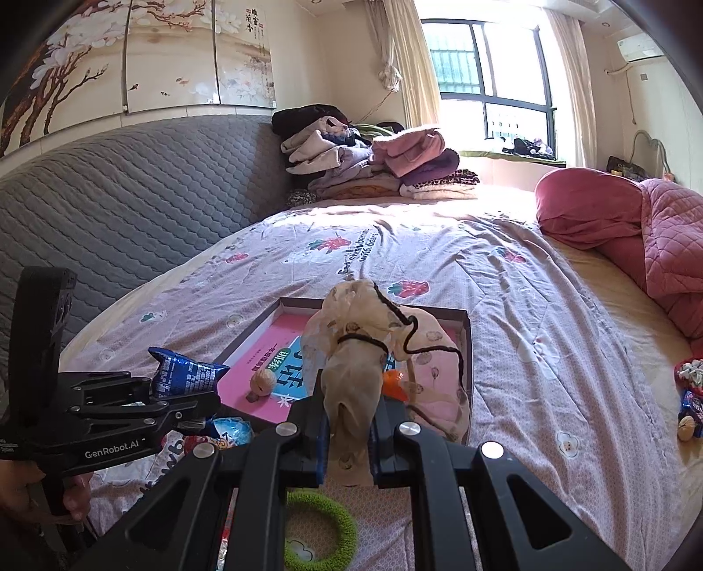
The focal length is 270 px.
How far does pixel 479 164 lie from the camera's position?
2234 millimetres

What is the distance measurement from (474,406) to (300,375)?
209mm

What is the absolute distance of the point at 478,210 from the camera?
2.761 ft

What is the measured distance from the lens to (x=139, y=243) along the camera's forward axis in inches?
26.06

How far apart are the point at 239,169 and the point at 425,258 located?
990mm

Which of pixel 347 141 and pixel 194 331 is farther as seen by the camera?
pixel 347 141

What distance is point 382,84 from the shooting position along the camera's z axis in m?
2.022

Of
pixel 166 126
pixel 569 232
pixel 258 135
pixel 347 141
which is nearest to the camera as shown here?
pixel 569 232

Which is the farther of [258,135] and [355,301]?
[258,135]

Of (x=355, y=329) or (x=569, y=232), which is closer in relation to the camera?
(x=355, y=329)

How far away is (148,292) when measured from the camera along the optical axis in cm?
60.9

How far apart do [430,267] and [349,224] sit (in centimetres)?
37.5

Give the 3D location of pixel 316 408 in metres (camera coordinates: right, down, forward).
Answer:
(-0.011, 0.036, 0.091)

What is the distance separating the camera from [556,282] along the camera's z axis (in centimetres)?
41.7

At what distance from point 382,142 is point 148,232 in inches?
42.27

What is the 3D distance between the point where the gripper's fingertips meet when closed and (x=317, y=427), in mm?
49

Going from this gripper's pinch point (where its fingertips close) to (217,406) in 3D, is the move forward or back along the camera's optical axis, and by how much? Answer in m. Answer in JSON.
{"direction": "forward", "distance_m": 0.045}

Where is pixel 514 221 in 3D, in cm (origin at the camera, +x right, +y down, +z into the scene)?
(50.6, -26.2, 68.0)

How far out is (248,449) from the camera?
68 millimetres

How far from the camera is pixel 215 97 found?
1015 millimetres

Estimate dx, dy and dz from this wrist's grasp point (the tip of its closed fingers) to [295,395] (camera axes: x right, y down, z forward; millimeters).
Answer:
(-62, 66, 168)

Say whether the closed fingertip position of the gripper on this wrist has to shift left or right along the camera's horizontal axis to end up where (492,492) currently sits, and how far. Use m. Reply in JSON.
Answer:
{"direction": "right", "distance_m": 0.035}

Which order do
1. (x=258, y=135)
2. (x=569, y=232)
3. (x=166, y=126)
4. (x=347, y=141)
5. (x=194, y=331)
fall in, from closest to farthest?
(x=194, y=331)
(x=569, y=232)
(x=166, y=126)
(x=258, y=135)
(x=347, y=141)

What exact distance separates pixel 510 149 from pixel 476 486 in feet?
10.687

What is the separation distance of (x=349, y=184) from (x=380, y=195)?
17.5cm

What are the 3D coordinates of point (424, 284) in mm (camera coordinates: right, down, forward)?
(140, -42, 486)

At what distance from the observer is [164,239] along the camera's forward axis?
0.751m
